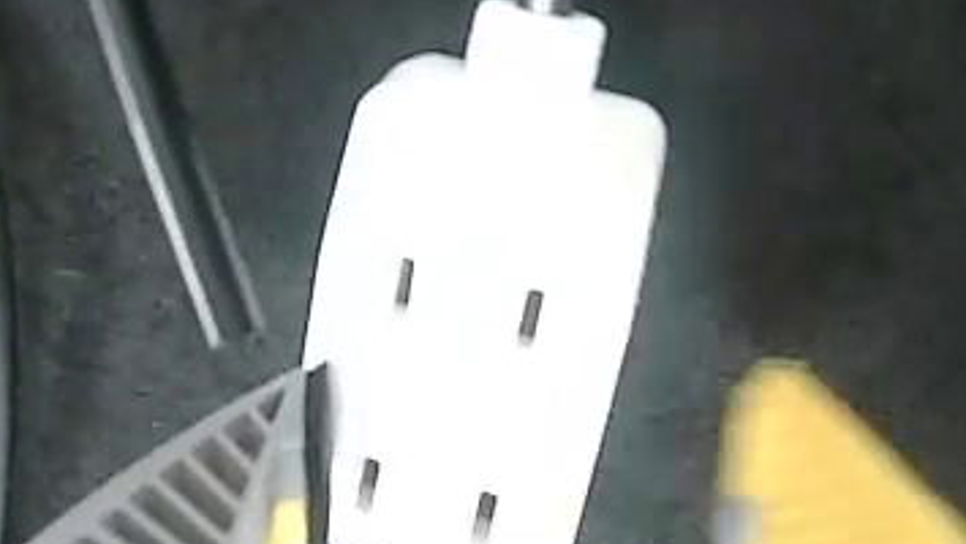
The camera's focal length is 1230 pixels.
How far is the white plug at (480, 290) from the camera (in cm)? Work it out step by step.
Physical size ≈ 2.9 cm
Opposite edges: (319, 250), (628, 328)
Size in pixels = √((628 − 319)² + (328 − 250)²) = 319 px
Distance = focal length × physical size ÷ size in pixels = 1230 × 2.9 ÷ 319 = 11.2 cm
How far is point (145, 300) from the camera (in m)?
0.138
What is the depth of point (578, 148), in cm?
11.1
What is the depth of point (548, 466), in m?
0.113
